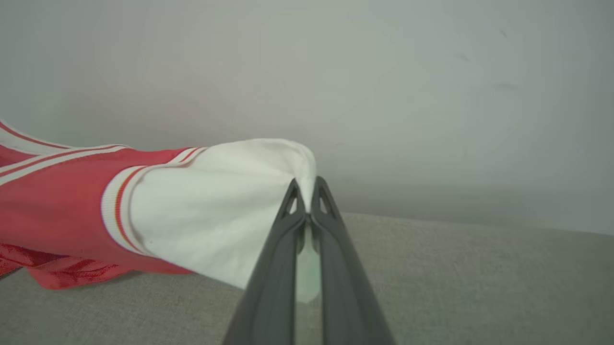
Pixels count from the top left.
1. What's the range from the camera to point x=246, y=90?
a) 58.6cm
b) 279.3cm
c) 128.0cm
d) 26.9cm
d)
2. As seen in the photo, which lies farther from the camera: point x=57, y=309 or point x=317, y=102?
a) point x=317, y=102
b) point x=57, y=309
a)
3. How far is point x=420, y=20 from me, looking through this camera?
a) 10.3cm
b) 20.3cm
b)
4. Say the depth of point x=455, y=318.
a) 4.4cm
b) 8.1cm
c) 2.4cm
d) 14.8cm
d)
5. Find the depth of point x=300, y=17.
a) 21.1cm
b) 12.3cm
a)
